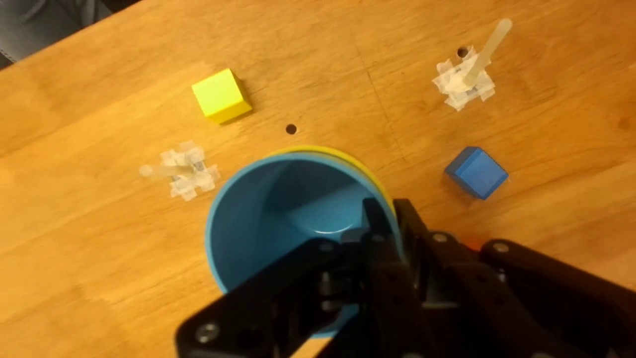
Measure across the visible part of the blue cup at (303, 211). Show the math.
Real span ≈ 7.3 cm
Endpoints: (205, 233), (382, 195)
Apparent span = √((382 − 205)² + (233 − 195)²) = 181 px
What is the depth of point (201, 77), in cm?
31.6
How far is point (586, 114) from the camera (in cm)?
31.1
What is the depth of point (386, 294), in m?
0.091
